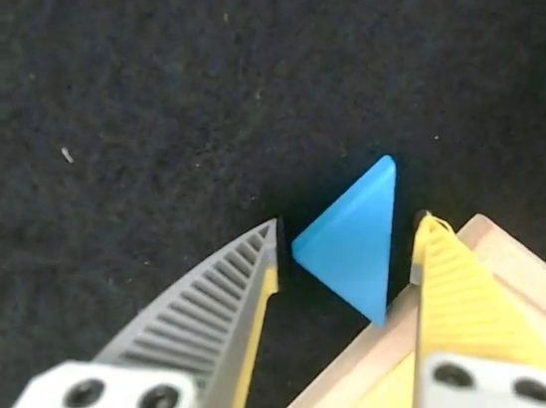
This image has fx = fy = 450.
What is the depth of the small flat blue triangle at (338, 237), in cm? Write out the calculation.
True size ≈ 2.3 cm
Edges: (298, 234), (391, 241)
Apparent size = sqrt((391 - 298)^2 + (241 - 234)^2) = 93 px
Depth = focal length * true size / apparent size = 450 * 2.3 / 93 = 11.1 cm
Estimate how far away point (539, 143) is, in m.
0.110
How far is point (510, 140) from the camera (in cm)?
10.8
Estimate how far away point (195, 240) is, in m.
0.111
